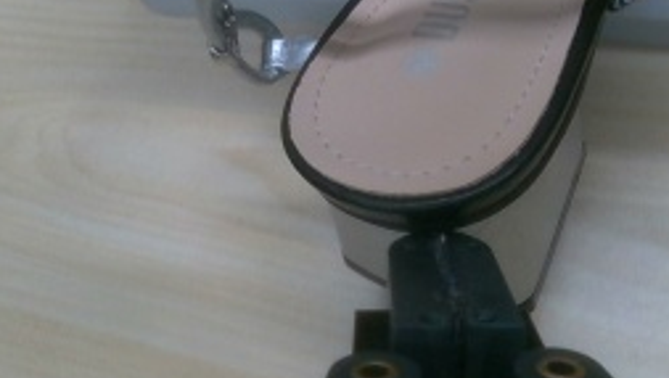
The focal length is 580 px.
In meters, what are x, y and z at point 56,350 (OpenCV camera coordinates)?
(-0.090, 0.053, 0.190)

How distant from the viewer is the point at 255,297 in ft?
0.58

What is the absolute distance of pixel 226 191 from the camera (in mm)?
197

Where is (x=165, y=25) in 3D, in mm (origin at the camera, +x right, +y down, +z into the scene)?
(-66, -64, 240)

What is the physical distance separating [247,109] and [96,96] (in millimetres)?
66

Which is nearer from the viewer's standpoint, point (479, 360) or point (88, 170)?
point (479, 360)

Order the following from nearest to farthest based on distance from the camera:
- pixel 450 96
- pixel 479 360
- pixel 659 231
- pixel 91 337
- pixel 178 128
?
pixel 479 360, pixel 450 96, pixel 659 231, pixel 91 337, pixel 178 128

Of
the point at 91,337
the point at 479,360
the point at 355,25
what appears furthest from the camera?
the point at 91,337

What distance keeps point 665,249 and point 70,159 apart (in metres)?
0.20

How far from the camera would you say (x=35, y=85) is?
246 mm

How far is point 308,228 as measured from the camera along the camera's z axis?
182 millimetres

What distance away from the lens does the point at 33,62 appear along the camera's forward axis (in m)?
0.25

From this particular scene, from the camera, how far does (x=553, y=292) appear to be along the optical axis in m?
0.15

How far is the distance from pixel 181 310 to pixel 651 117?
0.508 ft

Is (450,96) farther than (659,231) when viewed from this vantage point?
No

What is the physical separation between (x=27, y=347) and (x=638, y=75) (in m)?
0.21

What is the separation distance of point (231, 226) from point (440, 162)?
0.12 meters

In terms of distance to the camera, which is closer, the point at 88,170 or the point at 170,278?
the point at 170,278

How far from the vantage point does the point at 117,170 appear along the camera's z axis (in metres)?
0.21

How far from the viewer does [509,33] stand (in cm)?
10.0

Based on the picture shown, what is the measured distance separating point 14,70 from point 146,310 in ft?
0.43

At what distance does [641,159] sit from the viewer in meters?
0.16

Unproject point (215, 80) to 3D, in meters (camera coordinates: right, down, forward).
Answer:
(-0.043, -0.039, 0.220)
